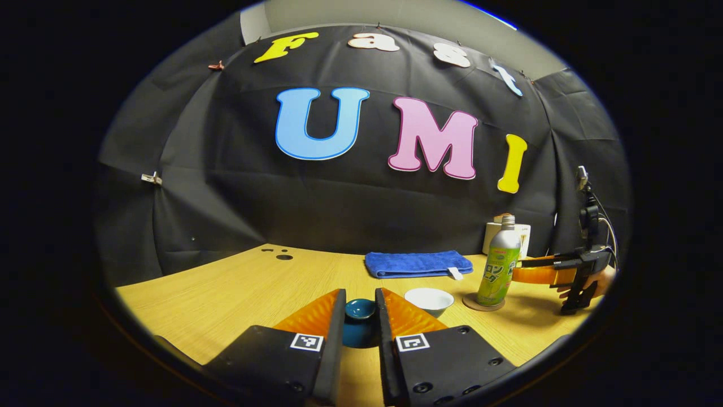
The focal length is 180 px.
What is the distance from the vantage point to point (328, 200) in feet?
2.04

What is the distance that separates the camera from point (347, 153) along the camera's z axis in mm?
597

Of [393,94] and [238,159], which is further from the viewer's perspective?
[393,94]

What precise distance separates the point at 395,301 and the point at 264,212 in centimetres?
63.0

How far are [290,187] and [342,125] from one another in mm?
304

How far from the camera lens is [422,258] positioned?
0.55 meters

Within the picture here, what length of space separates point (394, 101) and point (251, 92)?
0.59m

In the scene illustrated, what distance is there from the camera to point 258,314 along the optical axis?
0.19 metres

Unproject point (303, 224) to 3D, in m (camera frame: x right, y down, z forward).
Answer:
(-0.223, 0.068, 0.634)

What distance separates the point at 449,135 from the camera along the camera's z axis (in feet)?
2.08

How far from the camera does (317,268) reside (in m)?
0.46

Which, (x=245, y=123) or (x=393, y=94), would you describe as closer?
(x=245, y=123)

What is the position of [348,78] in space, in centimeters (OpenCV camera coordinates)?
(-6.7, -57.7, 54.8)

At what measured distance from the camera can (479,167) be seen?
0.66 m

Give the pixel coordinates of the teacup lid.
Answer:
(360, 308)

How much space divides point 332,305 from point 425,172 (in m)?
0.63

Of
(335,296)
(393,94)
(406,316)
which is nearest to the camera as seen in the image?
(406,316)

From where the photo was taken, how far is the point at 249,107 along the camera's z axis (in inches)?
19.58
